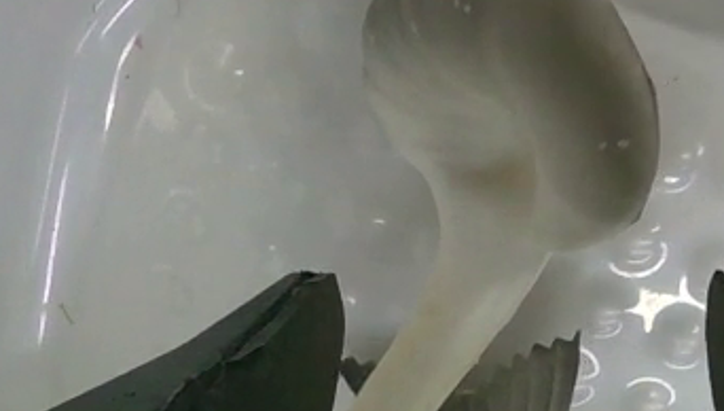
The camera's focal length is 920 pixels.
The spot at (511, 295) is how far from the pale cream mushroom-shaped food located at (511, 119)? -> Approximately 0.038m.
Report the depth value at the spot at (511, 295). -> Approximately 0.180m.
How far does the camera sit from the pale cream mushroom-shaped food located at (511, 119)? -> Approximately 0.162m.
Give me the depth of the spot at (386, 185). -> Approximately 0.197m.
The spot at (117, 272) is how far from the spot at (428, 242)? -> Approximately 0.075m.
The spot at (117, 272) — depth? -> Approximately 0.226m.
